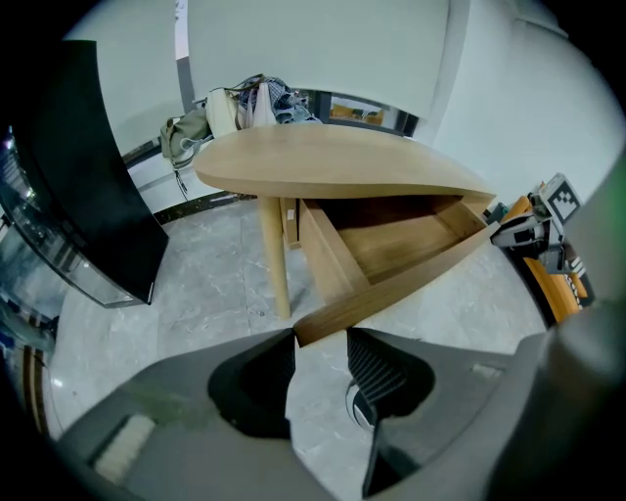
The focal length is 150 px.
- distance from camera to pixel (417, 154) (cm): 27.2
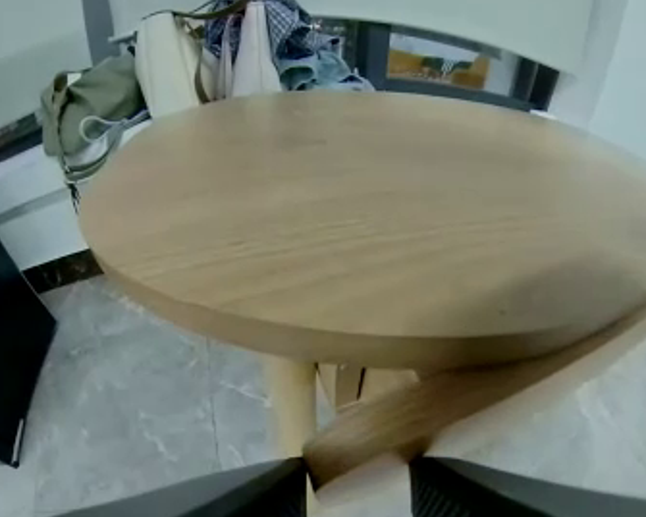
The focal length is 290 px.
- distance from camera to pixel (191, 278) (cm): 8.0
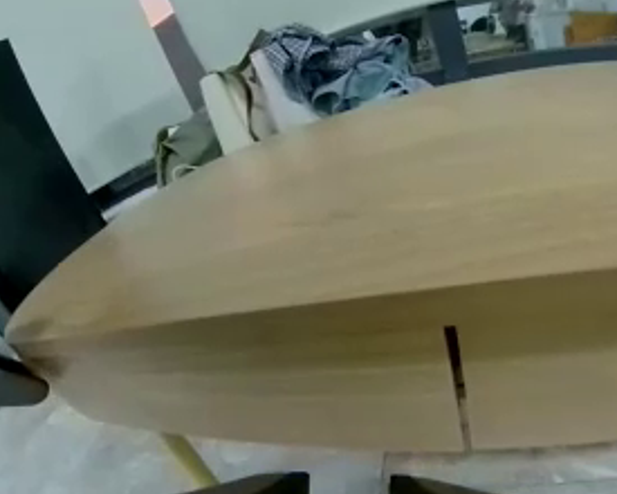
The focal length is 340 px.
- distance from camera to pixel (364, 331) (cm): 10.5
